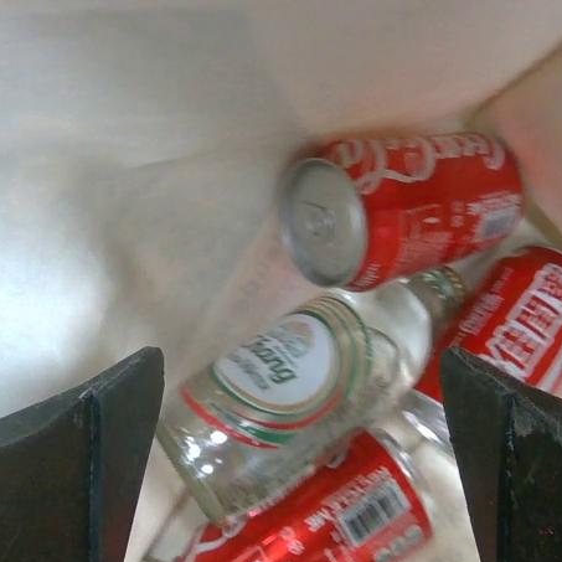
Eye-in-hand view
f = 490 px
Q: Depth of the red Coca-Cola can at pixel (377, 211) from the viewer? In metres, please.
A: approximately 0.188 metres
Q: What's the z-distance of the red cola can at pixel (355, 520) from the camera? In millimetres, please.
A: approximately 209 millimetres
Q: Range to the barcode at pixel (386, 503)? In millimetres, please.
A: approximately 212 millimetres
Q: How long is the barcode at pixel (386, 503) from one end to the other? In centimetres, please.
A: approximately 3.0 centimetres
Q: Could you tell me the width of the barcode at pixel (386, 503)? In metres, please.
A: approximately 0.015 metres
